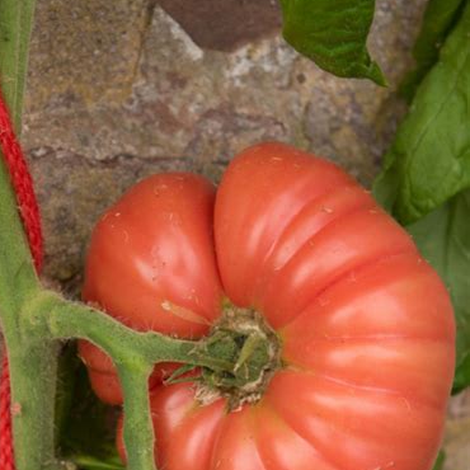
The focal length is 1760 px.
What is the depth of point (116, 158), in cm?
51.6
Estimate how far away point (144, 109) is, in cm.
51.9
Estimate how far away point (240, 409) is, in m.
0.457
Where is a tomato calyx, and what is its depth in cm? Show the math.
Location: (239, 357)
Edges: (230, 408), (252, 309)
Apparent span = √((252 - 230)² + (408 - 309)²) = 101 px
Real span ≈ 2.6 cm
Depth = focal length × real span / apparent span = 1760 × 2.6 / 101 = 45.3 cm
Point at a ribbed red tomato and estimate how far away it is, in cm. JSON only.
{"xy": [318, 325], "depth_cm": 44.6}
